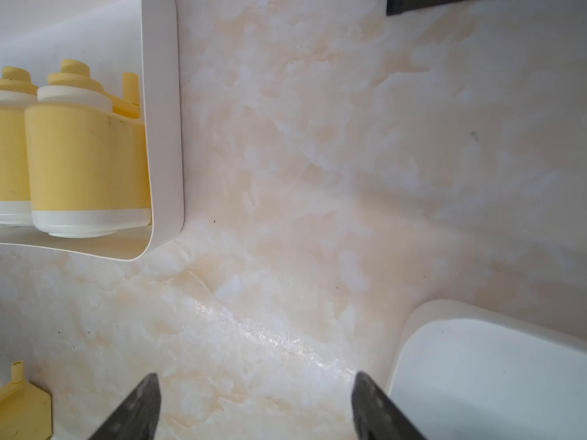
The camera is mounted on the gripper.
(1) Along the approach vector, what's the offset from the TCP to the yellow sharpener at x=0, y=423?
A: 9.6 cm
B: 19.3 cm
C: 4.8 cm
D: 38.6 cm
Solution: A
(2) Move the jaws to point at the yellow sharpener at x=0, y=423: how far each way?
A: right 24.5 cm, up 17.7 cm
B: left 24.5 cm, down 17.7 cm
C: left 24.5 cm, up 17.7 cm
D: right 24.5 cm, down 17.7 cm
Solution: B
